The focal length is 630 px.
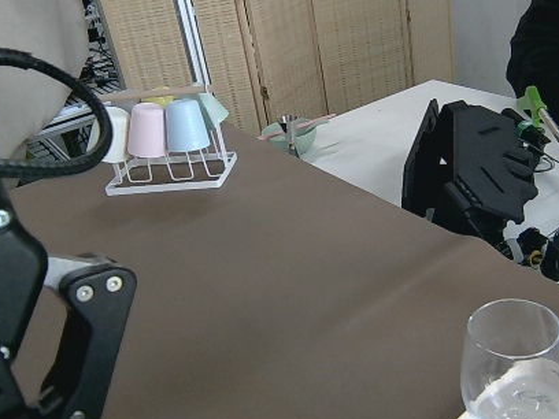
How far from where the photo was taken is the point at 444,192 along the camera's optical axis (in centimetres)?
95.2

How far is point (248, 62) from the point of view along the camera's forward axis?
194.9 centimetres

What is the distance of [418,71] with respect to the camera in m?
2.55

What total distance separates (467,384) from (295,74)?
5.980 ft

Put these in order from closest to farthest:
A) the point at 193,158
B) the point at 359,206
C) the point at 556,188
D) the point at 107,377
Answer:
the point at 107,377, the point at 359,206, the point at 556,188, the point at 193,158

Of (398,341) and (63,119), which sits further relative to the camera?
(63,119)

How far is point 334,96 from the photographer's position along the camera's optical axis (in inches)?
93.32

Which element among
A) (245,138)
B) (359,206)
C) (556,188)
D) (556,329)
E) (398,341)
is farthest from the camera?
(245,138)

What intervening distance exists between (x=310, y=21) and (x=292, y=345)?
1.68 metres

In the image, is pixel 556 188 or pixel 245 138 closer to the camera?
pixel 556 188

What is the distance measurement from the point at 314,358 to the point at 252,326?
0.11 meters

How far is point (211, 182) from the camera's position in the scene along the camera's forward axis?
119.0 cm

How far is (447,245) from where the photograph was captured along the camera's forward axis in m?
0.87

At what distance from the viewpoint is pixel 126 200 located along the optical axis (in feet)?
3.96

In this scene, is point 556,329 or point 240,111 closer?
point 556,329

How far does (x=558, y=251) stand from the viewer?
0.82 meters

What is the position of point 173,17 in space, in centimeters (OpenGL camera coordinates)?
(-31.1, 56.8, -190.5)

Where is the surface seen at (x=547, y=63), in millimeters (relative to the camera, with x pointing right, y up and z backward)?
(640, 350, -1464)

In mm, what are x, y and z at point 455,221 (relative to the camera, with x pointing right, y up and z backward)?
(271, -18, -957)

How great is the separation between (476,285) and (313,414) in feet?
0.90

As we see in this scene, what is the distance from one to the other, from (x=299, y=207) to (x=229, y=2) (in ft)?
3.34

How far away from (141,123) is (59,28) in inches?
36.70

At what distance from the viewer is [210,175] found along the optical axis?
3.995 ft
